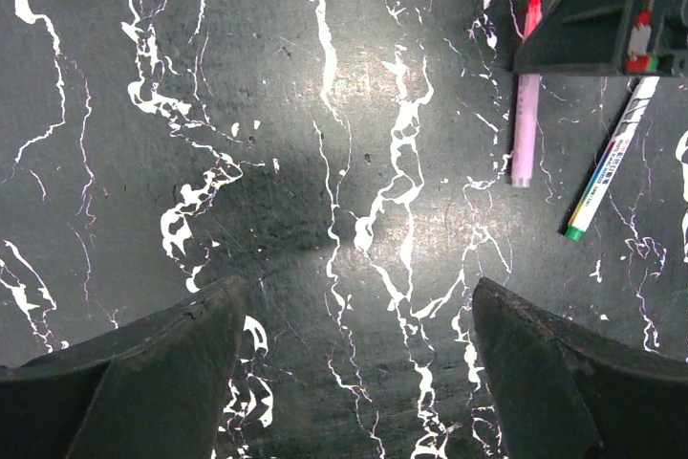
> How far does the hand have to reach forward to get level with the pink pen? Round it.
The pink pen: 13 centimetres.
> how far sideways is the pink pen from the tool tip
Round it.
10 centimetres to the right.
